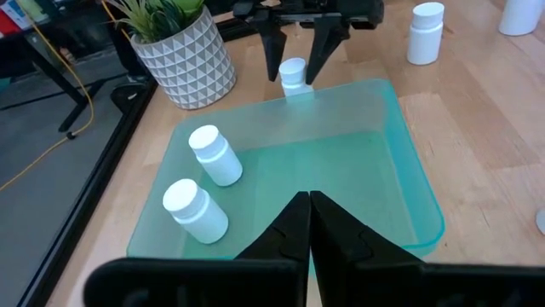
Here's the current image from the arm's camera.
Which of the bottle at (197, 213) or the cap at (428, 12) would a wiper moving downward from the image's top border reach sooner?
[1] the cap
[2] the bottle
[1] the cap

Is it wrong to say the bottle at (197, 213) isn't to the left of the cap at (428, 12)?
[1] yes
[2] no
[1] yes

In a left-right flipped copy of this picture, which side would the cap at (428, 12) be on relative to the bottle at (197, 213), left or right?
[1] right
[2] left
[2] left

